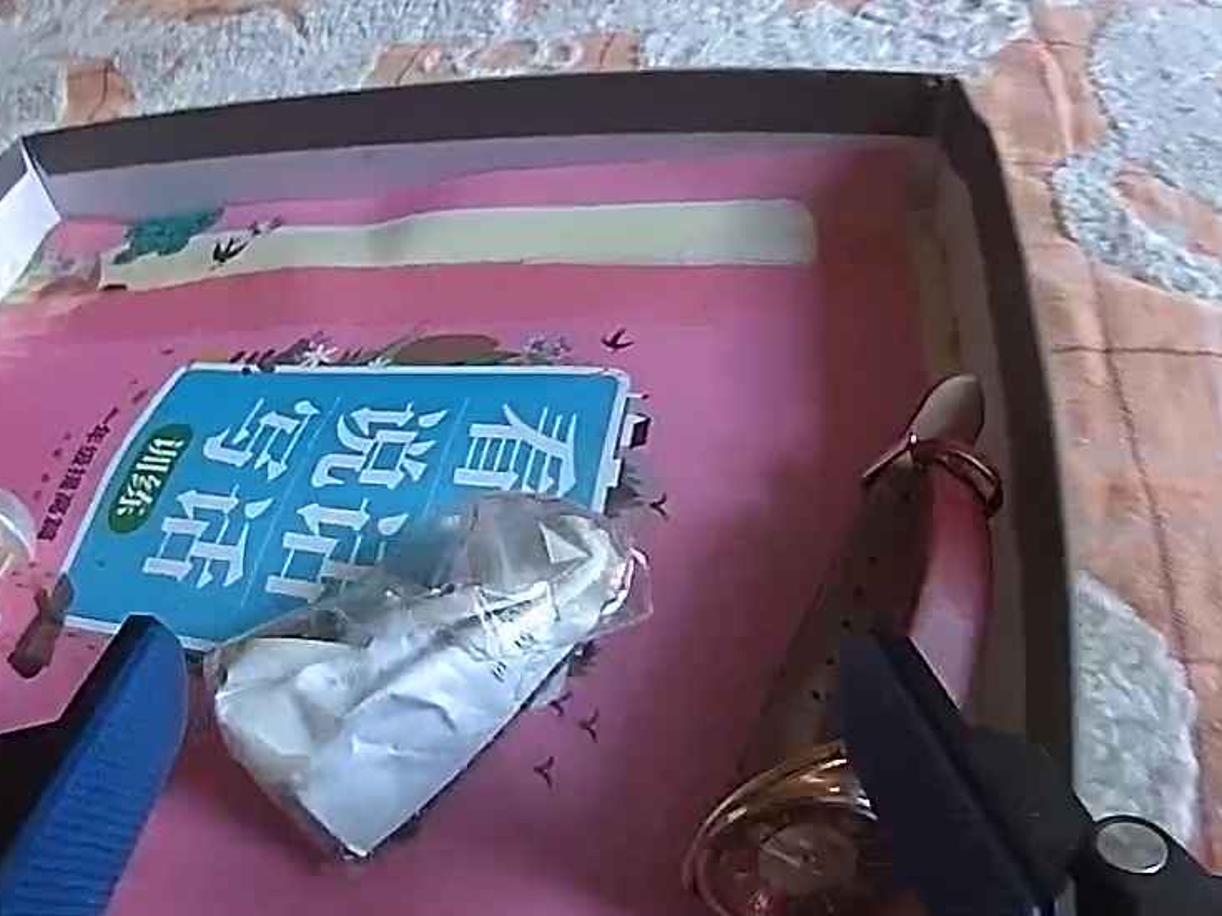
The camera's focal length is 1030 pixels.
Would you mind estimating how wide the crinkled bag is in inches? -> 1.4 inches
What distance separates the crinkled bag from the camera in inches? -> 6.2 inches
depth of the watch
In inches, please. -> 5.2 inches
